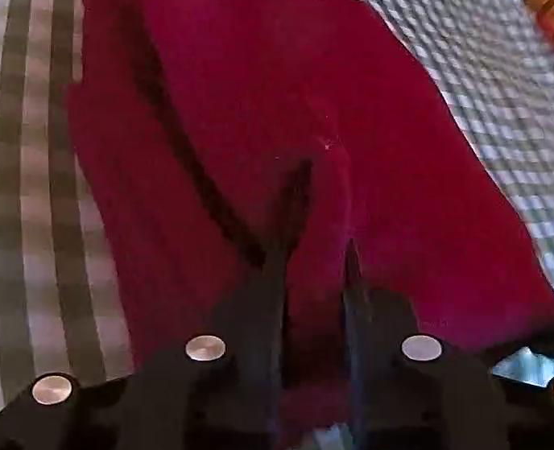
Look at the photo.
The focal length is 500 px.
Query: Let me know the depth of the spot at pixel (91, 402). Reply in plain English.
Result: I'd estimate 3.0 in.
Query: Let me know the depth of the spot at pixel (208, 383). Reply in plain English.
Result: I'd estimate 3.1 in.
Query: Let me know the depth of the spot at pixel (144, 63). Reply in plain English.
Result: I'd estimate 10.1 in.
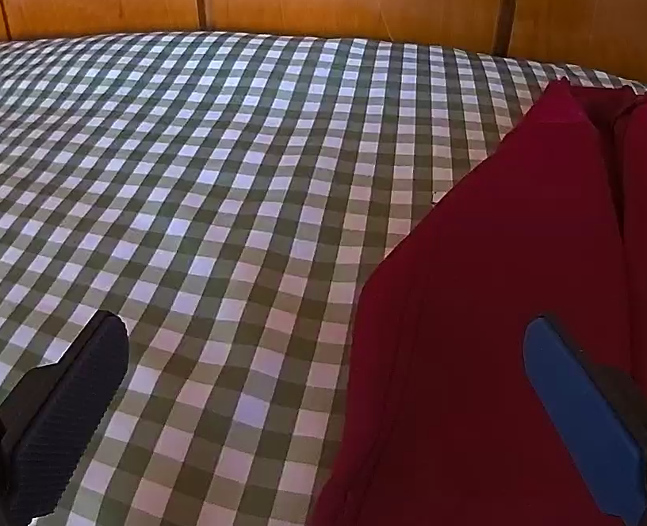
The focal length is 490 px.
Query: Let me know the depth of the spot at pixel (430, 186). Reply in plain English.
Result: I'd estimate 14.2 in.
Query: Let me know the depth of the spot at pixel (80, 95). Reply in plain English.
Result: I'd estimate 18.6 in.
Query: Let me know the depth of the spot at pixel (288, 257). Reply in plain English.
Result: I'd estimate 12.2 in.
